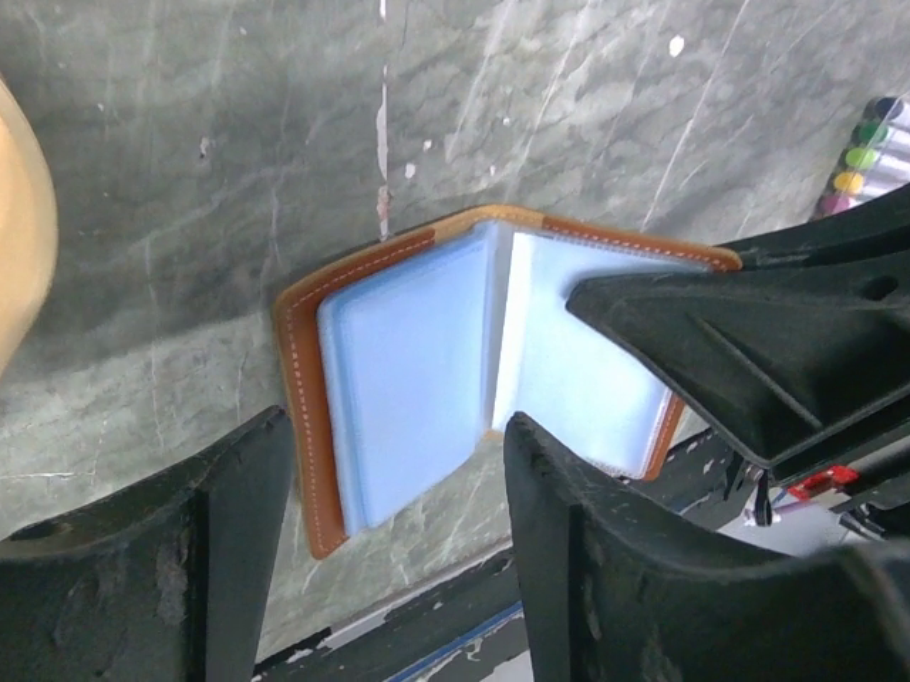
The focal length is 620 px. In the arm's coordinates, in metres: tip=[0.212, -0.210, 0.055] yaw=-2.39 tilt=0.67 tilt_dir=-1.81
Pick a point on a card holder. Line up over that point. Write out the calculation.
Card holder: pixel (408, 320)
Spot straight below the gripper: (343, 362)
Offset right in the image ≈ 0.023 m
Offset up in the image ≈ 0.006 m
Image right, in the arm's axes = (cos(yaw), sin(yaw)) = (cos(-2.39), sin(-2.39)) = (-0.731, -0.683)
Image up, in the arm's axes = (-sin(yaw), cos(yaw)) = (0.683, -0.731)
Move = offset right · image right + offset up · image up = 0.023 · (-0.731, -0.683) + 0.006 · (0.683, -0.731) = (-0.013, -0.020) m
New position = tip + move = (0.212, -0.210) + (-0.013, -0.020) = (0.199, -0.230) m
Distance to move = √((-0.013)² + (-0.020)²) = 0.024 m
Lined up already (within 0.02 m)? 0.024 ≥ 0.02, so no
